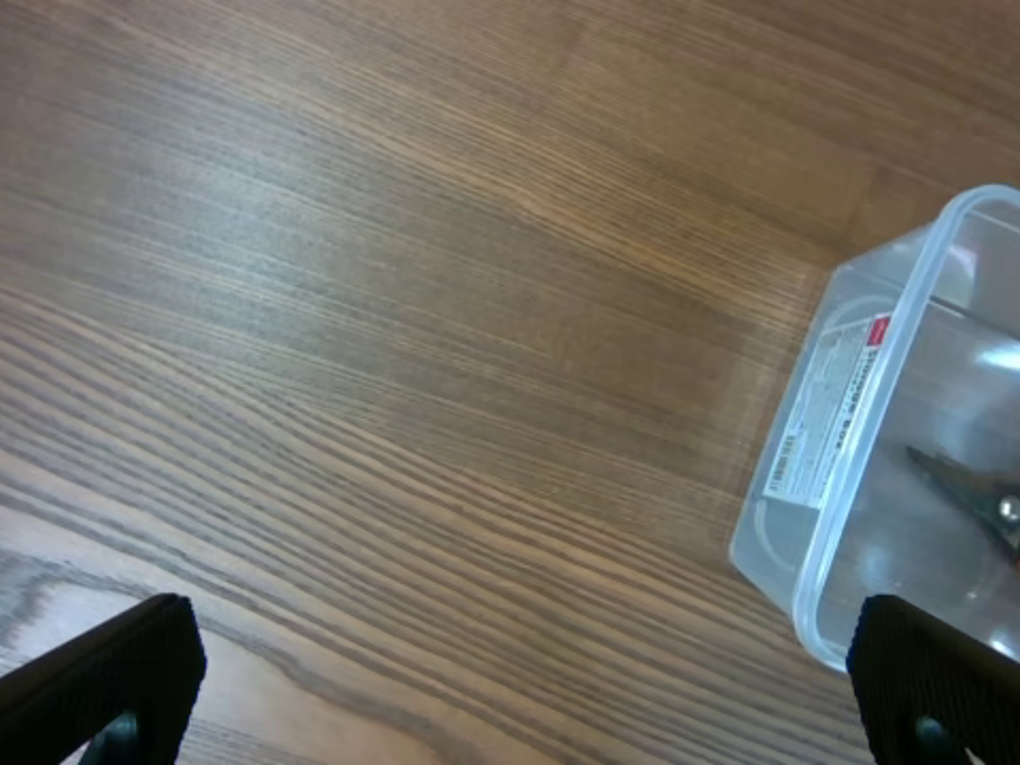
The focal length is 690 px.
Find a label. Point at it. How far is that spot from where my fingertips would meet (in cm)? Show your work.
Where the fingertips would meet: at (524, 629), depth ~ 9.5 cm
Label: at (844, 353), depth ~ 27.2 cm
Forward = object depth - fingertip depth = 27.2 - 9.5 = 17.7 cm
Right of the fingertips ~ 12.5 cm
Down from the fingertips ~ -4.6 cm
Total distance = sqrt(forward**2 + right**2 + down**2) = sqrt(17.7**2 + 12.5**2 + (-4.6)**2) = 22.2 cm
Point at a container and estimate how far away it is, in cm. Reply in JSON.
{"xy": [1006, 351], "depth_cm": 35.0}
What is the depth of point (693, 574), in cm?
33.5
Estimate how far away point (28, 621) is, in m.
0.307
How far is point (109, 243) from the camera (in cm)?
31.1
